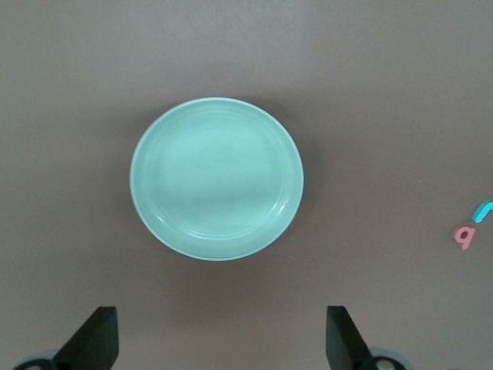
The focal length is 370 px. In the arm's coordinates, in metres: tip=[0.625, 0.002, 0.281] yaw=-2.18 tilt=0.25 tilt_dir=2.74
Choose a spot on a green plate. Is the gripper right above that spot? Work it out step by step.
Green plate: at (216, 172)
Going straight down, the gripper lands at: (223, 151)
Offset right in the picture ≈ -0.009 m
Offset up in the picture ≈ -0.026 m
Picture right, in the arm's axes = (cos(yaw), sin(yaw)) = (cos(-2.18), sin(-2.18)) = (-0.572, -0.820)
Picture up, in the arm's axes = (-sin(yaw), cos(yaw)) = (0.820, -0.572)
Move = offset right × picture right + offset up × picture up = -0.009 × (-0.572, -0.820) + (-0.026) × (0.820, -0.572) = (-0.016, 0.022) m
Goal = tip + move = (0.625, 0.002) + (-0.016, 0.022) = (0.609, 0.024) m
Distance to move = √((-0.016)² + 0.022²) = 0.027 m
Lined up (within 0.02 m)? 0.027 ≥ 0.02, so no
